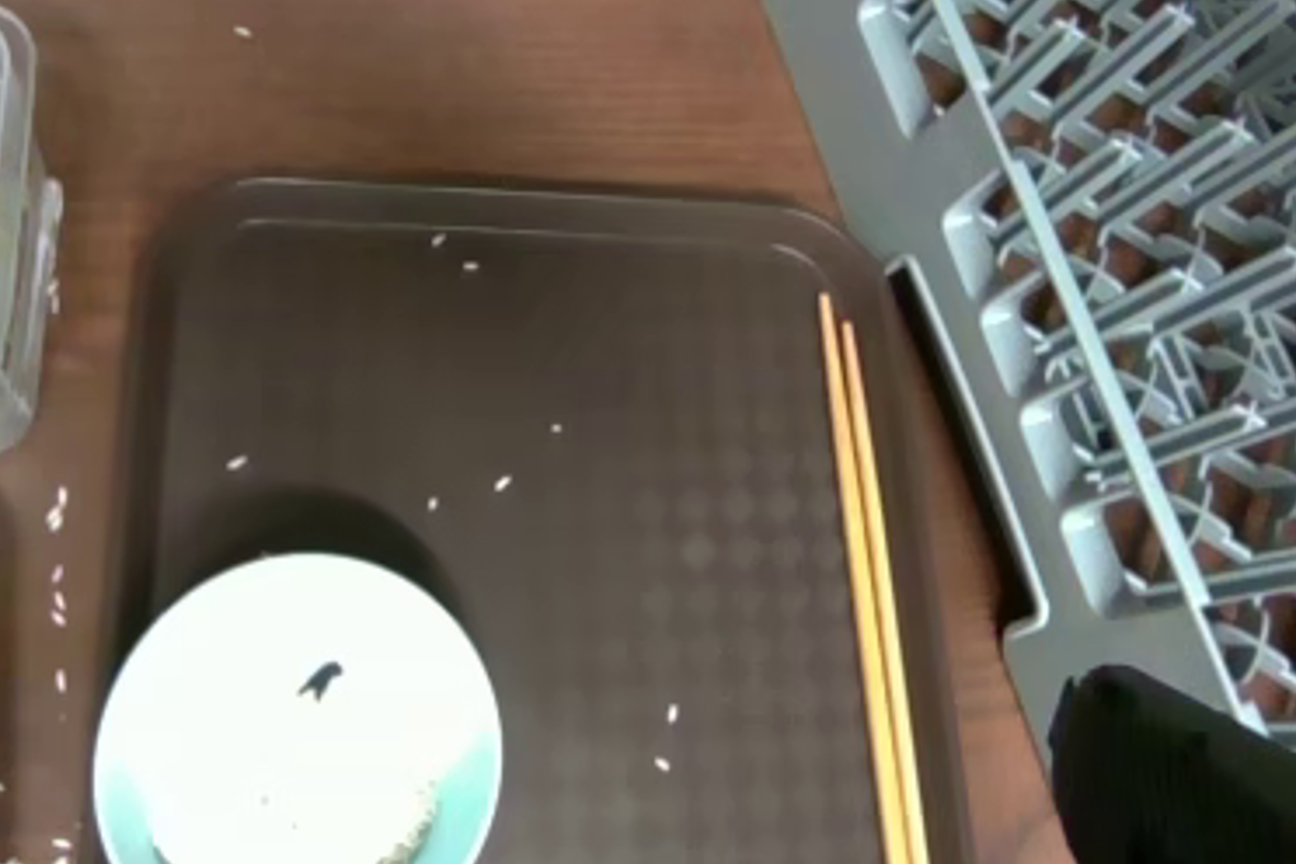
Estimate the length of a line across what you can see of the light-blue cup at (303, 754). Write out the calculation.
Physical size ≈ 12.2 cm
Edge pixels: (95, 754), (499, 754)
Size in pixels = 499 - 95 = 404 px
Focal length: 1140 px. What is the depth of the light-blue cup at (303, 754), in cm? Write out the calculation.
Depth = focal length · physical size / size in pixels = 1140 · 12.2 / 404 = 34.4 cm
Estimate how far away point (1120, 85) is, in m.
0.484
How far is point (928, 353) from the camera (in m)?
0.471
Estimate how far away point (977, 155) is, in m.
0.409
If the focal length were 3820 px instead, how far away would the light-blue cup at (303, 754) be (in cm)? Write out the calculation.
Depth = focal length · physical size / size in pixels = 3820 · 12.2 / 404 = 115.4 cm
